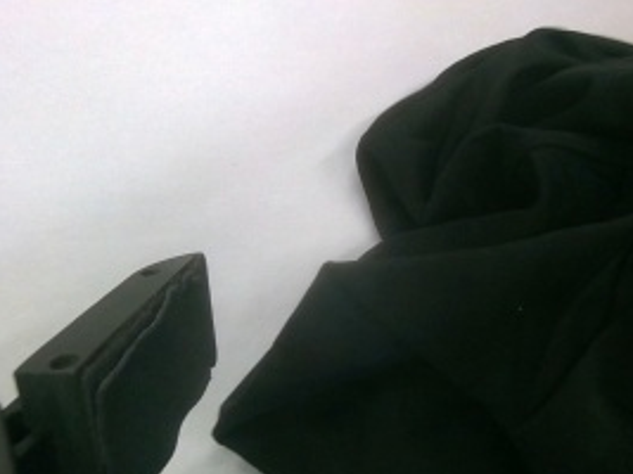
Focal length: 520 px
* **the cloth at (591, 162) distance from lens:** 14.9 cm.
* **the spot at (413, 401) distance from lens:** 13.2 cm.
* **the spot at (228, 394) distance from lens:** 14.3 cm.
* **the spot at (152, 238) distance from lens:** 17.6 cm.
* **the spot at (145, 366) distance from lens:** 7.5 cm.
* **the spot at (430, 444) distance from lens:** 12.7 cm.
